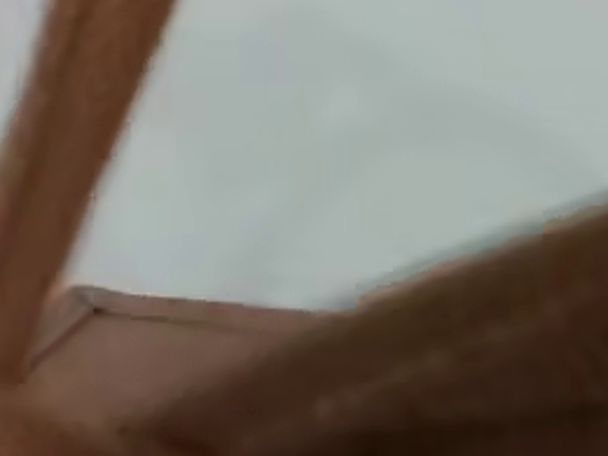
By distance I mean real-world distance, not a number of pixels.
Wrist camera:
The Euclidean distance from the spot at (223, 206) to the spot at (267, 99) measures 6.0 cm.
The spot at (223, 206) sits 46.7 cm from the camera.
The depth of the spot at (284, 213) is 45.8 cm.
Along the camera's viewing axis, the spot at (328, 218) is 45.3 cm out.
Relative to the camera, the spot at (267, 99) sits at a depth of 51.0 cm.
